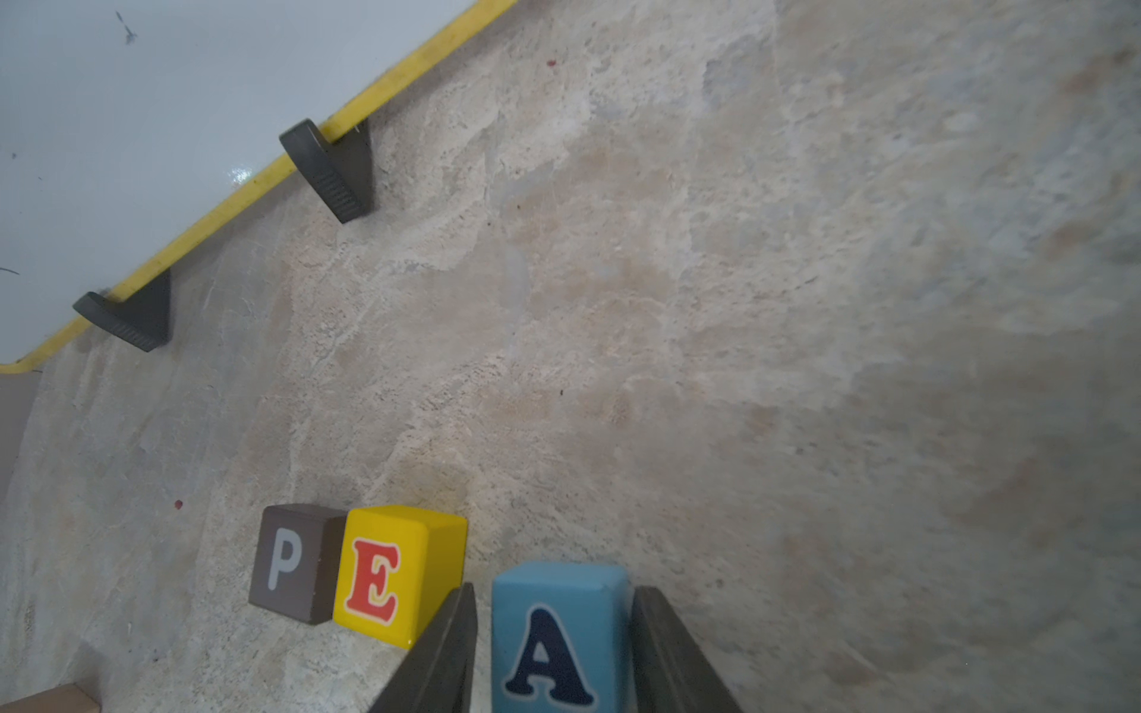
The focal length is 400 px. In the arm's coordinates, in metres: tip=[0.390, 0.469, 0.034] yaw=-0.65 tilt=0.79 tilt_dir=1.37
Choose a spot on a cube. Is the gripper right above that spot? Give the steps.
Cube: at (303, 530)
Where the gripper would land: (554, 607)
Gap right in the picture ≈ -0.088 m
Gap up in the picture ≈ 0.011 m
Picture right, in the arm's axes = (cos(yaw), sin(yaw)) = (cos(-0.65), sin(-0.65)) = (0.796, -0.605)
Picture up, in the arm's axes = (-sin(yaw), cos(yaw)) = (0.605, 0.796)
Move = gap right * picture right + gap up * picture up = -0.088 * (0.796, -0.605) + 0.011 * (0.605, 0.796) = (-0.063, 0.062) m
Goal = tip + move = (0.390, 0.469) + (-0.063, 0.062) = (0.327, 0.531) m
Length of the move = sqrt((-0.063)^2 + 0.062^2) = 0.088 m
Lined up (within 0.02 m)? 0.088 >= 0.02, so no
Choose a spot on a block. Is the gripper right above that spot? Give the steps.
Block: at (560, 607)
Where the gripper would land: (554, 607)
Gap right in the picture ≈ 0.008 m
Gap up in the picture ≈ 0.004 m
Picture right, in the arm's axes = (cos(yaw), sin(yaw)) = (cos(-0.65), sin(-0.65)) = (0.796, -0.605)
Picture up, in the arm's axes = (-sin(yaw), cos(yaw)) = (0.605, 0.796)
Move = gap right * picture right + gap up * picture up = 0.008 * (0.796, -0.605) + 0.004 * (0.605, 0.796) = (0.009, -0.002) m
Goal = tip + move = (0.390, 0.469) + (0.009, -0.002) = (0.399, 0.467) m
Length of the move = sqrt(0.009^2 + (-0.002)^2) = 0.009 m
Lined up (within 0.02 m)? 0.009 < 0.02, so yes
